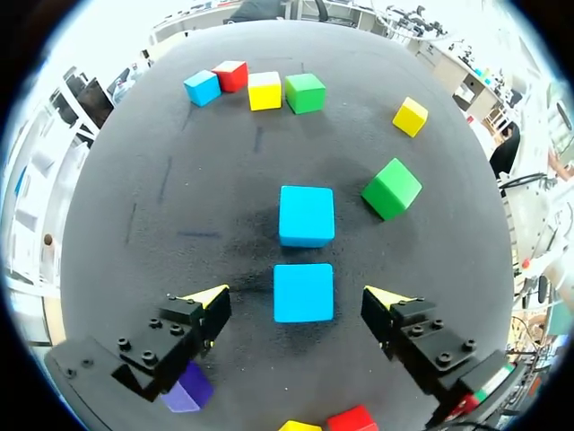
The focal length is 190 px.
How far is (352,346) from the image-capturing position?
0.107 metres

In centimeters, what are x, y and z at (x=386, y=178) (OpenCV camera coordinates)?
(6.1, -2.8, 11.5)

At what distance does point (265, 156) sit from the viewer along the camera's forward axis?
0.148 meters

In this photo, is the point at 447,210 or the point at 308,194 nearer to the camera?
the point at 308,194

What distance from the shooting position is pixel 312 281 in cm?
9.3

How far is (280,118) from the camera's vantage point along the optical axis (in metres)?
0.163

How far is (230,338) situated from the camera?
0.343 feet

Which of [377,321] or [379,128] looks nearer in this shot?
[377,321]

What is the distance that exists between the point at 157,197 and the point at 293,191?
121mm

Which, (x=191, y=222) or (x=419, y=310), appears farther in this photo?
(x=191, y=222)

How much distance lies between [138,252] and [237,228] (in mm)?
93

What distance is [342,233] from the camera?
13.2 cm

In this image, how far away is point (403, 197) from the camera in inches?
4.36

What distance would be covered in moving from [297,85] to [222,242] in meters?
0.148

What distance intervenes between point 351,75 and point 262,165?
201 mm

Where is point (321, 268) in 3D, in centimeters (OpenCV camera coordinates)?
(1.3, 2.6, 9.5)

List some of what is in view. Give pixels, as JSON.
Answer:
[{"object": "purple cube", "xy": [187, 392]}]

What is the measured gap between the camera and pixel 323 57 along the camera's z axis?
0.714 feet
